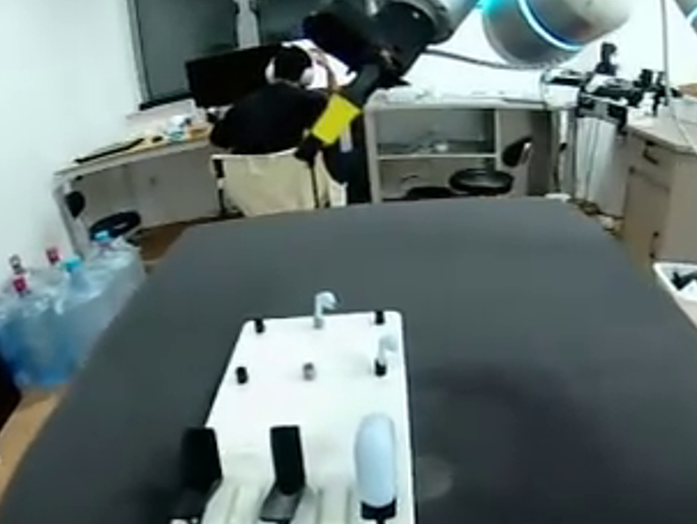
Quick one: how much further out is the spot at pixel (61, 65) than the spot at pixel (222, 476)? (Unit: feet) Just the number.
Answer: 7.1
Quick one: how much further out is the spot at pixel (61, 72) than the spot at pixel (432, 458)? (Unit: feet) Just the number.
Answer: 7.1
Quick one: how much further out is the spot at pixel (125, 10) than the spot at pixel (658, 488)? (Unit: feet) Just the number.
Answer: 8.2
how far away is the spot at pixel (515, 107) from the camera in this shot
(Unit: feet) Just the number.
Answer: 7.7
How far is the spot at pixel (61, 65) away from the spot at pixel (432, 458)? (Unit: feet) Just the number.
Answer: 10.3
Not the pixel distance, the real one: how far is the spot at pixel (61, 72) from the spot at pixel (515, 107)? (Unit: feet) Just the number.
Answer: 8.6
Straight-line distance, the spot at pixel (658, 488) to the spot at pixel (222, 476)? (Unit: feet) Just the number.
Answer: 1.0
